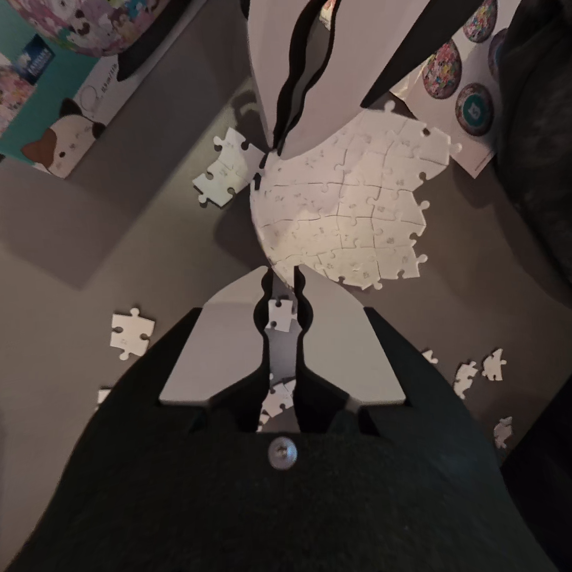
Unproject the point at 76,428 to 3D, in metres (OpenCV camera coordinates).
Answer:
(-0.162, 0.110, 0.185)

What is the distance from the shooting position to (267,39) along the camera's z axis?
0.101 meters

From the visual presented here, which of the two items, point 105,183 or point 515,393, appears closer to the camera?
point 105,183

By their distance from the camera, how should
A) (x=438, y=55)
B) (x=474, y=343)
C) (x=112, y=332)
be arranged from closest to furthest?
1. (x=112, y=332)
2. (x=438, y=55)
3. (x=474, y=343)

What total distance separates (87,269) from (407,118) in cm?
23.5

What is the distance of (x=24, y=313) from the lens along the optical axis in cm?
16.6

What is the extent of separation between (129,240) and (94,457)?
15.8 cm

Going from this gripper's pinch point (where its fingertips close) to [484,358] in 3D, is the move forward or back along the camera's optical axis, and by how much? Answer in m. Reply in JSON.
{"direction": "forward", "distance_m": 0.132}

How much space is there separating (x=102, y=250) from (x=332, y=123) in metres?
0.171

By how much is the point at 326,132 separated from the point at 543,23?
0.184 m

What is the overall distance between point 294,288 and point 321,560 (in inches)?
3.99

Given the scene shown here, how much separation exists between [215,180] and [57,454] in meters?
0.242

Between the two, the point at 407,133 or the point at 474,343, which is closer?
the point at 407,133

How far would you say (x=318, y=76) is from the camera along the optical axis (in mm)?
106

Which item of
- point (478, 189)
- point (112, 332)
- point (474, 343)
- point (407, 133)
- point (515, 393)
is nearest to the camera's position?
point (407, 133)

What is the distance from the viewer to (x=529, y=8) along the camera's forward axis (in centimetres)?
16.4

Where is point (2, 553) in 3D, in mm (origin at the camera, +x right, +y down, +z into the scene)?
(-220, 208, 186)

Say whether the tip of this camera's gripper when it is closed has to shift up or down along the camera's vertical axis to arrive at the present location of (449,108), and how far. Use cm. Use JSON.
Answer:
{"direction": "up", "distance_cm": 15.0}

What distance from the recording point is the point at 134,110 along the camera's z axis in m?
0.163

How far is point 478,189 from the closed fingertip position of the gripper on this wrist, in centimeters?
23.2

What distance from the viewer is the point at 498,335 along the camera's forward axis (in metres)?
0.275

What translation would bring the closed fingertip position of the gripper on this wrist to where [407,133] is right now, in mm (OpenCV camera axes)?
(78, -87, 8)

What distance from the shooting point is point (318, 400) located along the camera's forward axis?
2.78 inches

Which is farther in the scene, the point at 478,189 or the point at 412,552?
the point at 478,189

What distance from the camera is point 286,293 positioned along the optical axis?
0.209m

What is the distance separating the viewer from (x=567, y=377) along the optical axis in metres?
0.316

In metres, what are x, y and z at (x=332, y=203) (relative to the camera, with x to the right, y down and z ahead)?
(0.037, -0.064, 0.187)
